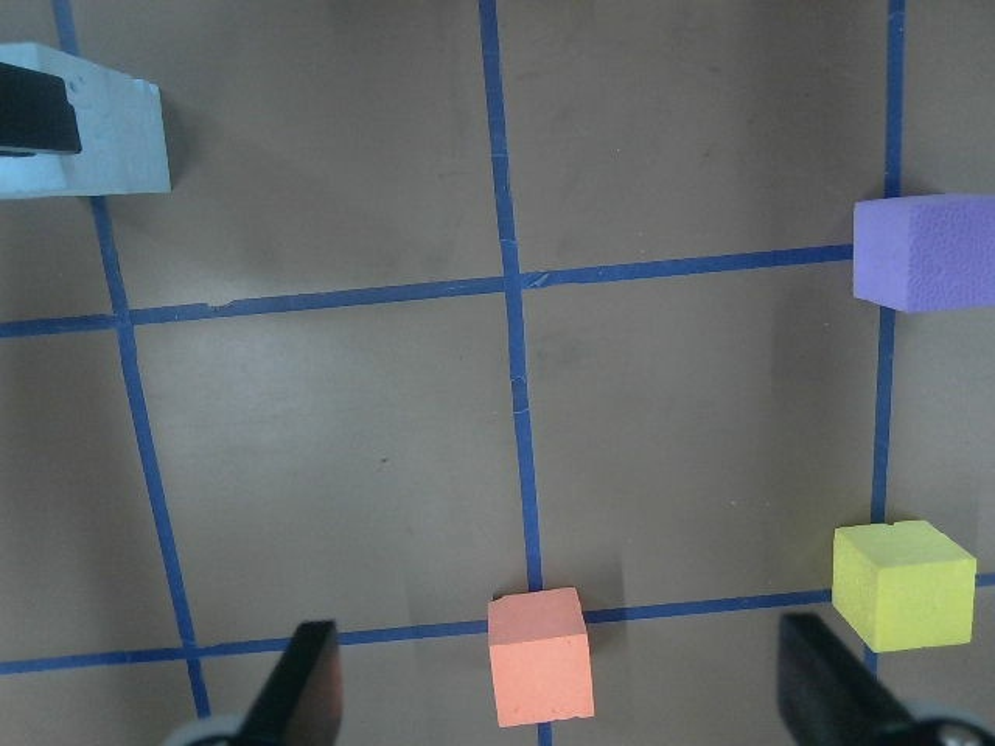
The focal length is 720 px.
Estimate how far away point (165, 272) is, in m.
0.443
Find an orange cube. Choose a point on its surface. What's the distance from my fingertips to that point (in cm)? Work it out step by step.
Where the fingertips would meet: pixel (553, 633), depth ≈ 16.0 cm
Orange cube: pixel (537, 633), depth ≈ 44.7 cm
Forward = object depth - fingertip depth = 44.7 - 16.0 = 28.7 cm
Right of the fingertips ≈ 1.1 cm
Down from the fingertips ≈ 10.3 cm
Total distance = √(forward² + right² + down²) = √(28.7² + 1.1² + 10.3²) = 30.5 cm
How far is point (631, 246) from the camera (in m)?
0.444
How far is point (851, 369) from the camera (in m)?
0.464
